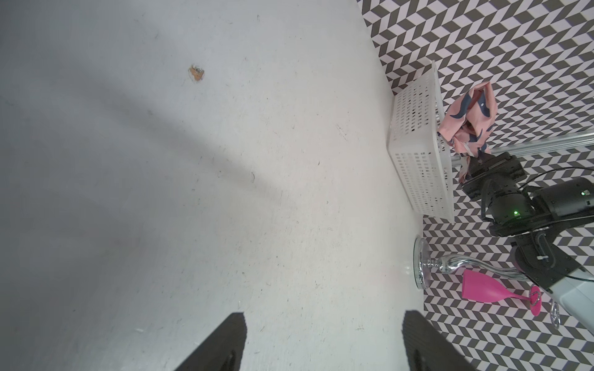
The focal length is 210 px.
[request] How far back from the lens is the shorts located at (466, 119), in mm?
[reply] 424
[request] camera to the spot at pixel (499, 49) distance pls
[mm]
[reply] 463
[request] Let me know the depth of the spot at pixel (191, 203). [mm]
[reply] 139
[request] Tell me the depth offset from the spot at pixel (95, 115) to the spot at pixel (413, 267). [mm]
[reply] 528
[request] What depth would a depth sensor at the camera report for the spot at pixel (392, 87), in mm?
[reply] 591
[request] Report the depth value at the spot at pixel (99, 92). [mm]
[reply] 106
